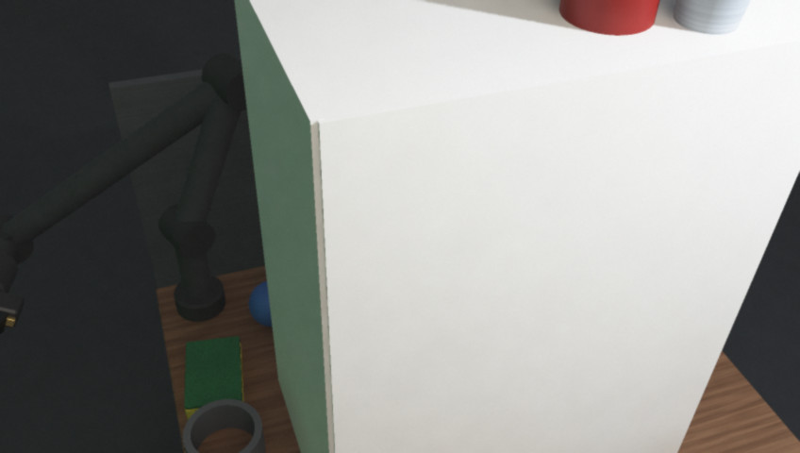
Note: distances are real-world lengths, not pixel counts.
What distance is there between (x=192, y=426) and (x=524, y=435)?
399mm

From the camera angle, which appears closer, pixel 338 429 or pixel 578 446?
pixel 338 429

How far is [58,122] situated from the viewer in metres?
2.664

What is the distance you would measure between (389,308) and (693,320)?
35.7cm

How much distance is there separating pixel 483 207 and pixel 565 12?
0.168 metres

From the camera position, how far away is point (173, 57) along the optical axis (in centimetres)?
302.3

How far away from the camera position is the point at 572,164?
0.609 meters

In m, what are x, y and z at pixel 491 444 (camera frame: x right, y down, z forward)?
(0.096, 0.227, 0.828)

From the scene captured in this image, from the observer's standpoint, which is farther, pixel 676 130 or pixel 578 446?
pixel 578 446

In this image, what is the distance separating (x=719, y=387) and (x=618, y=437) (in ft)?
0.810

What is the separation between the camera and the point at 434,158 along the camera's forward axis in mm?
557

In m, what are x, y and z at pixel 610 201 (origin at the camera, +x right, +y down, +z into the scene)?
(0.173, -0.021, 0.652)

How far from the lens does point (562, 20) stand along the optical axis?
0.628 meters

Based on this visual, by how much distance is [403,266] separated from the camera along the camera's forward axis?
24.20 inches

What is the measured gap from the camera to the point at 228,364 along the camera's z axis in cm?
105.1

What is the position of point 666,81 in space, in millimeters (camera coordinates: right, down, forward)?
(198, -107, 589)

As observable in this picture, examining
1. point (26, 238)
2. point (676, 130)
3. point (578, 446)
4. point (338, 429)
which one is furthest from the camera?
point (26, 238)

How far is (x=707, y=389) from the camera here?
1.079 meters

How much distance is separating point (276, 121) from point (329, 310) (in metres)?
0.156

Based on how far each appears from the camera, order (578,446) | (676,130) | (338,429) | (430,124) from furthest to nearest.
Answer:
1. (578,446)
2. (338,429)
3. (676,130)
4. (430,124)

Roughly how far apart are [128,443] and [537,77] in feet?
4.806

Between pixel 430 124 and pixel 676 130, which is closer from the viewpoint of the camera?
pixel 430 124

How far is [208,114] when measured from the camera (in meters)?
1.005
